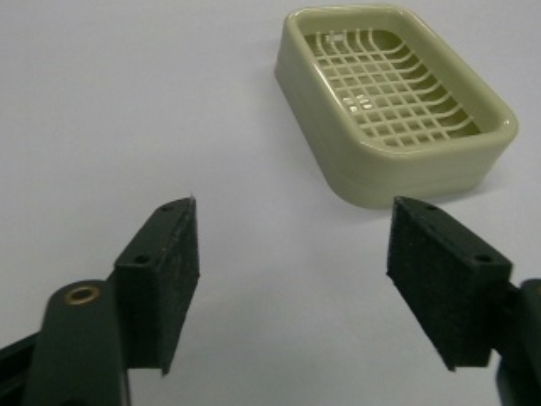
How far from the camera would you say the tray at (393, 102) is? ~20 centimetres
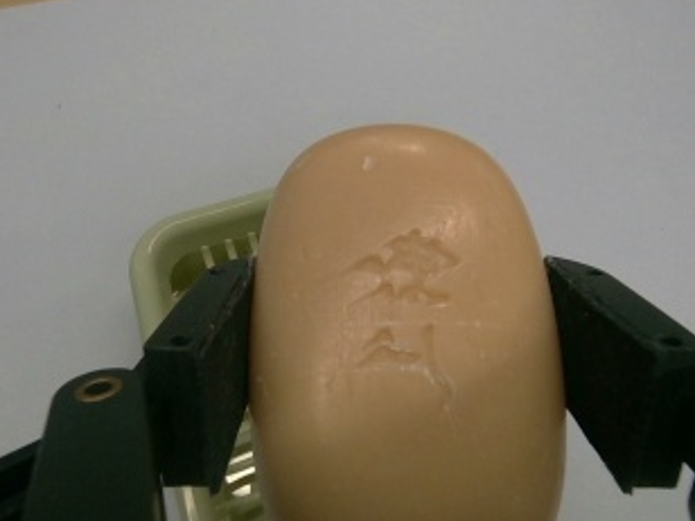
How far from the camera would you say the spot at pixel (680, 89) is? ~27 centimetres
